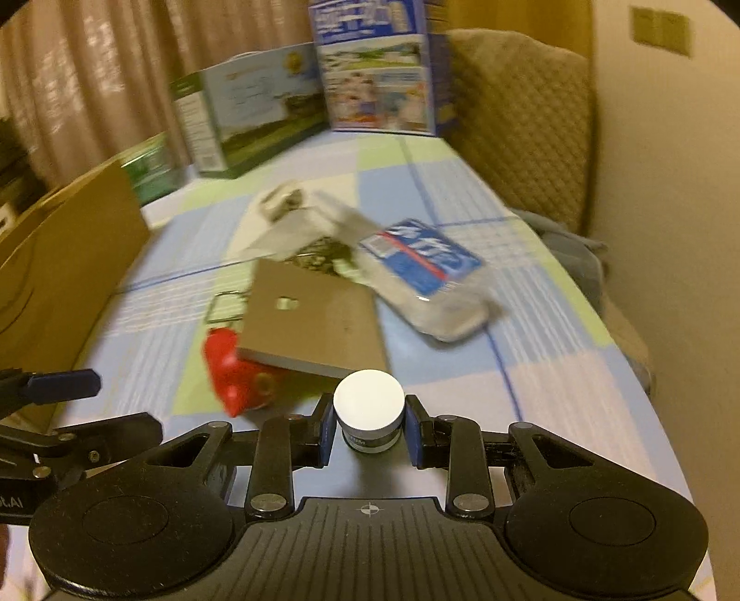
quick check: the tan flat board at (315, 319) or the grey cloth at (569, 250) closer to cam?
The tan flat board

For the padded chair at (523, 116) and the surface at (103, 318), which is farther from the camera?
The padded chair at (523, 116)

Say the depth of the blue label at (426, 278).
0.199 meters

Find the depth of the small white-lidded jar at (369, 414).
0.124 meters

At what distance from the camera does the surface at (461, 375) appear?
0.201 meters

